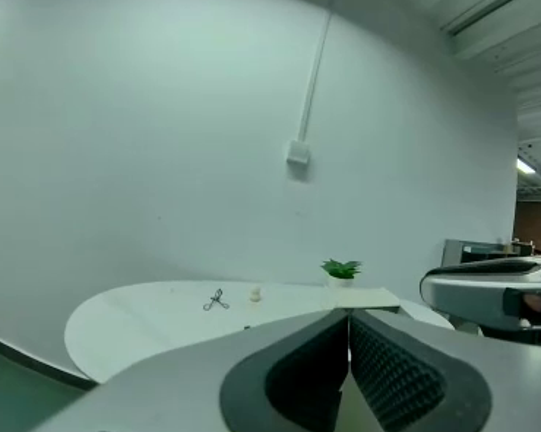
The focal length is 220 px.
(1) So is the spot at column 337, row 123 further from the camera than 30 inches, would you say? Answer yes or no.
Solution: Yes
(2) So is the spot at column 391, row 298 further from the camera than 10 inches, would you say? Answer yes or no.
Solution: Yes
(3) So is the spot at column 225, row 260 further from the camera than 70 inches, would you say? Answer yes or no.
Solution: No
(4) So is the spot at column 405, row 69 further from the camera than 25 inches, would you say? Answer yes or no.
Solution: Yes
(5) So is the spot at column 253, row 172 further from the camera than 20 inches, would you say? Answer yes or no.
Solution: Yes
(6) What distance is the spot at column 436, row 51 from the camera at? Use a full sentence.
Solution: The spot at column 436, row 51 sits 40.2 inches from the camera.
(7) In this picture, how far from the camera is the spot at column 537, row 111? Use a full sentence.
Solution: Measured from the camera, the spot at column 537, row 111 is 46.7 inches away.
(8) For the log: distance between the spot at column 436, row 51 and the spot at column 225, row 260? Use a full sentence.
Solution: The direct distance between the spot at column 436, row 51 and the spot at column 225, row 260 works out to 74.3 inches.
